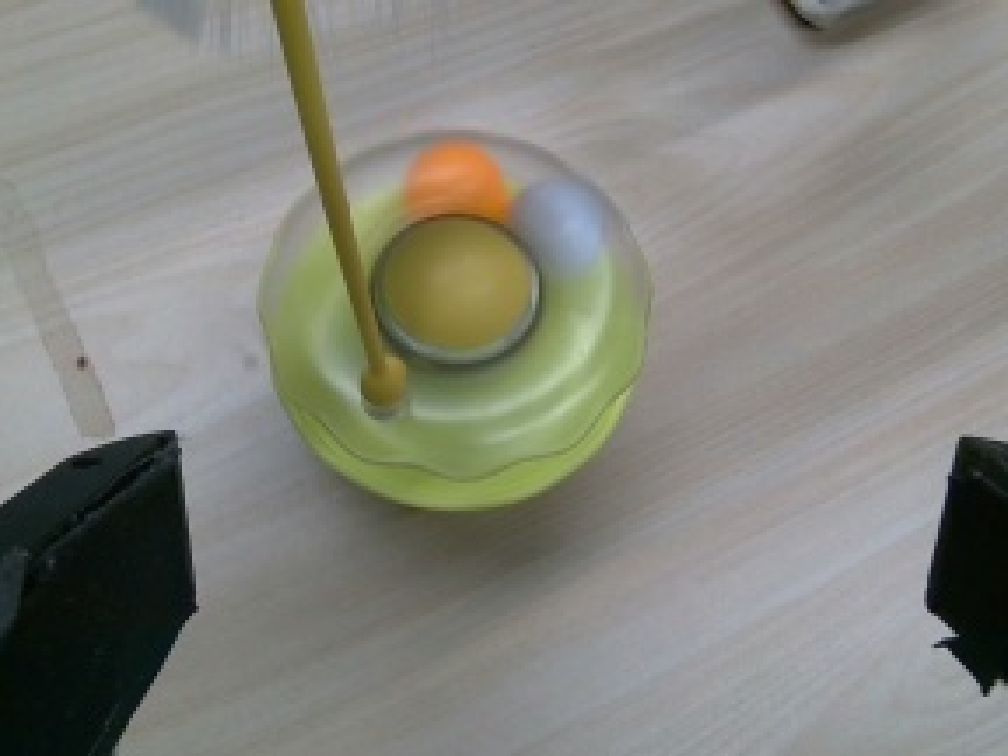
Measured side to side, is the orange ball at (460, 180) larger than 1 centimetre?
Yes.
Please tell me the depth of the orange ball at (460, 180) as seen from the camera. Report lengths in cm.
17.0
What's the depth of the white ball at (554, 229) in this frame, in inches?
6.6
